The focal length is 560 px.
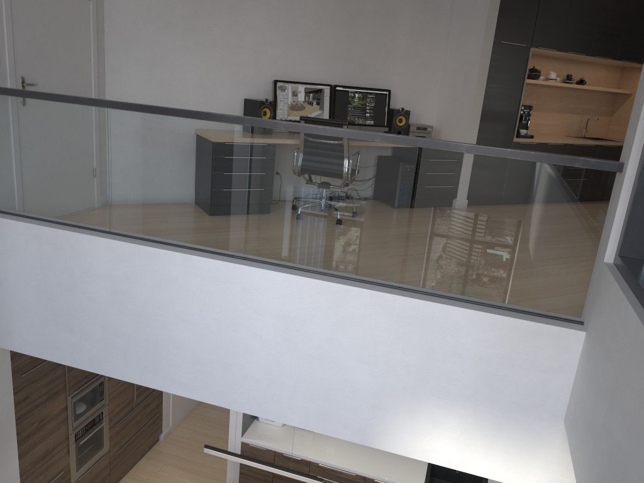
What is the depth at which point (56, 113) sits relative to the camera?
373 cm

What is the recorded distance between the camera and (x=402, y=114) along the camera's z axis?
632 centimetres

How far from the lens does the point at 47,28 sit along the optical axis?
429 cm

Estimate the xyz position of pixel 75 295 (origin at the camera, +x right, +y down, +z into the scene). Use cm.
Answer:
(-175, 38, 395)

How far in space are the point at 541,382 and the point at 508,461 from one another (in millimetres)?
558

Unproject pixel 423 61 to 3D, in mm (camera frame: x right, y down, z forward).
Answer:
(1195, -2119, 6559)

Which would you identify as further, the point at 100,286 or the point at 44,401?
the point at 44,401

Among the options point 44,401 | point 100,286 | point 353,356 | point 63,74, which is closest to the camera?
point 353,356

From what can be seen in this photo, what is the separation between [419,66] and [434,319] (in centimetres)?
421

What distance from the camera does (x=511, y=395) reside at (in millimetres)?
3190

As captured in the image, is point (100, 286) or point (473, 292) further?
point (100, 286)

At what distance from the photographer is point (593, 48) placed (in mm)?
6968

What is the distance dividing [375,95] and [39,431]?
15.5 ft

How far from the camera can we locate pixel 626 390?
7.04 feet

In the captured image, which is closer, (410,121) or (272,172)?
(272,172)

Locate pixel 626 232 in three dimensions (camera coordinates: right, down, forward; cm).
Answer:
(150, -4, 275)

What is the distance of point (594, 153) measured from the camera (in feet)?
24.9

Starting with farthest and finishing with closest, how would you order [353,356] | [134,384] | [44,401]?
[134,384] > [44,401] > [353,356]

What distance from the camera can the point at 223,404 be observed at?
3.81 metres

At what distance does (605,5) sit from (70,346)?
277 inches

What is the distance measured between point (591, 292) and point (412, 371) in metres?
1.09

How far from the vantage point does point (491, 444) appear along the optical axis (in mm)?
3303

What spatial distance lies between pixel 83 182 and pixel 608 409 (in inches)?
133
